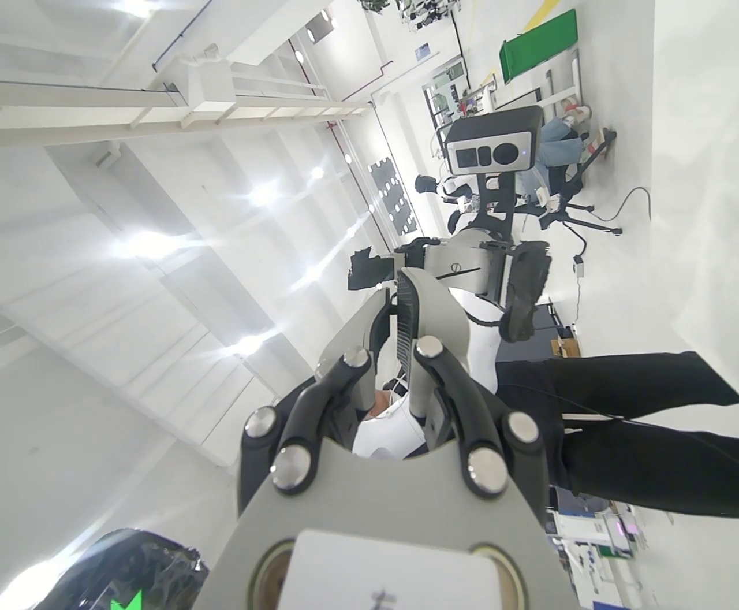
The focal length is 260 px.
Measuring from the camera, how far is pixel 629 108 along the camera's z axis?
57.42 inches

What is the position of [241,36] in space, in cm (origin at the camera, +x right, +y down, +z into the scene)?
(-230.4, -382.6, 394.9)

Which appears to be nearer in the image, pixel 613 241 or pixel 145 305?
pixel 613 241

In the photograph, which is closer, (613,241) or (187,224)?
(613,241)

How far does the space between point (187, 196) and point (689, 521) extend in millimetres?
7011

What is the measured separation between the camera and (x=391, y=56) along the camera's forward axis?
5615 millimetres

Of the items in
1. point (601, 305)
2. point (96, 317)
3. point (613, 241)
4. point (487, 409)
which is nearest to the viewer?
point (487, 409)

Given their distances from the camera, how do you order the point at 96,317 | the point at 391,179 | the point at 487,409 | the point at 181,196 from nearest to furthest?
the point at 487,409, the point at 96,317, the point at 181,196, the point at 391,179

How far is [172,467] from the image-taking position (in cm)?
385.6

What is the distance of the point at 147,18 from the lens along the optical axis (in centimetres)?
371.4

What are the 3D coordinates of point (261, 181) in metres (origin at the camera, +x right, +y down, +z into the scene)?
(-2.620, -2.093, 5.168)

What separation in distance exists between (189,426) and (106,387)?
1.226 metres

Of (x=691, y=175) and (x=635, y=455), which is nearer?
(x=691, y=175)

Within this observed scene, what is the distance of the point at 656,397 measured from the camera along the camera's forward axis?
2.091 feet

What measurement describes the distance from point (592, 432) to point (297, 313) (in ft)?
17.482

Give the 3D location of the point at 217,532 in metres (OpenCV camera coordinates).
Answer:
(-2.724, 3.872, 4.030)

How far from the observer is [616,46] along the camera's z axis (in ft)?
4.620

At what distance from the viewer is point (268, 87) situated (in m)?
5.373

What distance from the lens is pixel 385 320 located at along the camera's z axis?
4.44 inches

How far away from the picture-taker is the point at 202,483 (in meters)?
4.029

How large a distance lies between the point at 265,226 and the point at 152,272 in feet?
6.326

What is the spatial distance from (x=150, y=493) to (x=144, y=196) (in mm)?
4411

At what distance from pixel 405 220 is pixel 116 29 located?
5.844 metres
